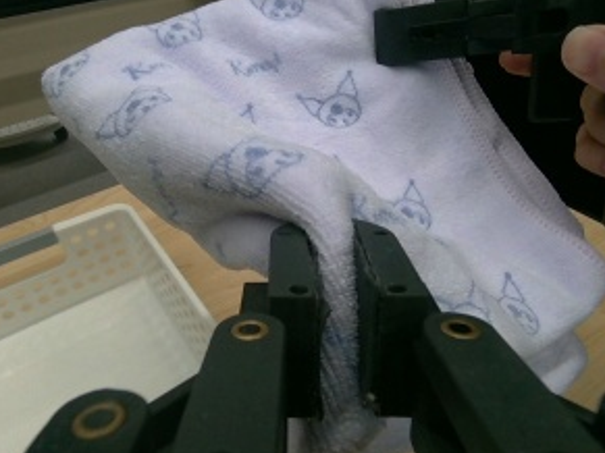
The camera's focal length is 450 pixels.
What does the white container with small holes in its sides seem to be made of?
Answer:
Plastic, it seems.
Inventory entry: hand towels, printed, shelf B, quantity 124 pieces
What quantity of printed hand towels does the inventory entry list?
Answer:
The entry lists 124 pieces.
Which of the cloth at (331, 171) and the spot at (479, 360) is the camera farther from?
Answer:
the cloth at (331, 171)
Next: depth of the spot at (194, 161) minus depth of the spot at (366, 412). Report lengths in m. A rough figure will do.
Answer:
approximately 0.03 meters
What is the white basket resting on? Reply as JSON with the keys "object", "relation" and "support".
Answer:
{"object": "white basket", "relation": "on", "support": "wood-coloured surface"}
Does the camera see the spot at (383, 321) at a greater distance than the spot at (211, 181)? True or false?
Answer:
false
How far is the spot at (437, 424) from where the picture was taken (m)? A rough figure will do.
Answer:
approximately 0.07 meters
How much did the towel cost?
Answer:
Can't tell from the photo.
